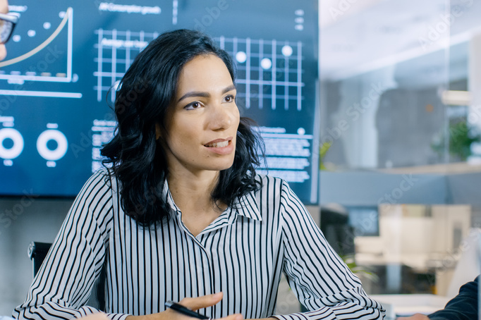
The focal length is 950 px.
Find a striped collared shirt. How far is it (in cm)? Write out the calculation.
Position in the image: (202, 265)
Edge pixels: (50, 254), (357, 279)
Apparent span = sqrt((357 - 50)**2 + (279 - 254)**2) = 308 px
Actual span ~ 54.7 cm
Depth = focal length * actual span / apparent span = 950 * 54.7 / 308 = 168.7 cm
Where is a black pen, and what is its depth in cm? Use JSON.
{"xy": [195, 314], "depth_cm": 138.3}
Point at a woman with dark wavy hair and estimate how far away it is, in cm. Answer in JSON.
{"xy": [194, 224], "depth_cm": 170.8}
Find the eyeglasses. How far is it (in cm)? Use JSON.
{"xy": [1, 26], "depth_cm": 131.1}
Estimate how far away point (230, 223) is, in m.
1.707
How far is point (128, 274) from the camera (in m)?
1.679
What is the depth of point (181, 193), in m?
1.737
